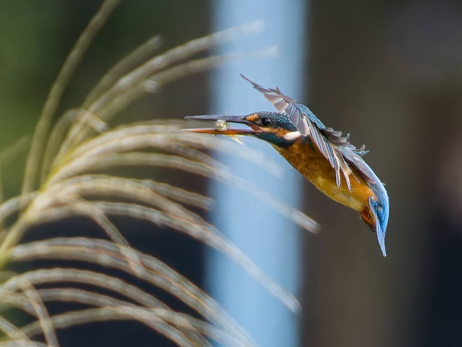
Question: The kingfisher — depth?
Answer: Approximately 382 mm.

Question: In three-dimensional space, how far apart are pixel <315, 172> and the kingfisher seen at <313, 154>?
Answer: 13 mm or so.

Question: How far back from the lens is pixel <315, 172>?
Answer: It's 388 mm away.

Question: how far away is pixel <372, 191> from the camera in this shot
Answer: It's roughly 401 mm from the lens.

